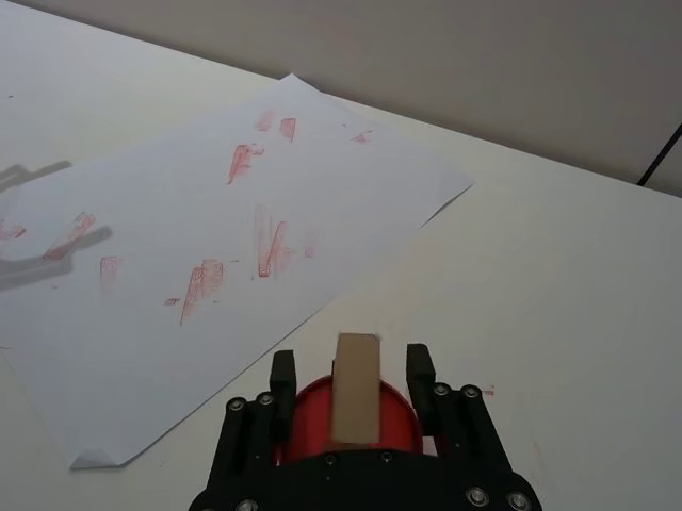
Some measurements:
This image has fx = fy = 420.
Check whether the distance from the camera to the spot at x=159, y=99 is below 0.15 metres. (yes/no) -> No
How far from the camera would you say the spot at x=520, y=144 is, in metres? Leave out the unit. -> 0.36
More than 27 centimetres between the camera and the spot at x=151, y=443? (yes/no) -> No
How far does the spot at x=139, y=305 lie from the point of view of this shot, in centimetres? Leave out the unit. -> 24
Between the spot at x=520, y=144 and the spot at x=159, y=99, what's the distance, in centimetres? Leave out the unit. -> 32
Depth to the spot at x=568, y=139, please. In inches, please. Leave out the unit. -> 14
